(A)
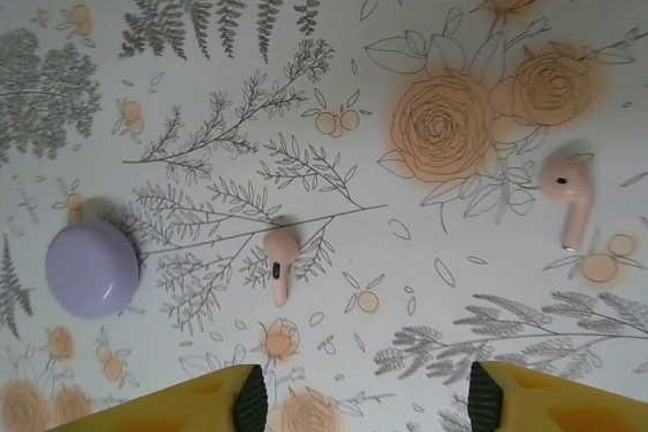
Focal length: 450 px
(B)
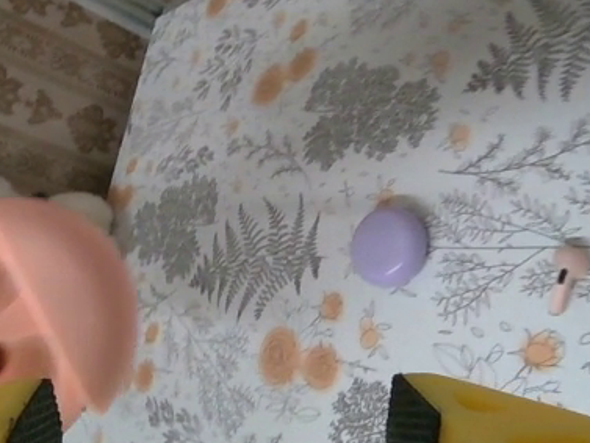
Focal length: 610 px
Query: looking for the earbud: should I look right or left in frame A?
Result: right
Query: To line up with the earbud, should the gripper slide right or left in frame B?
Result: right
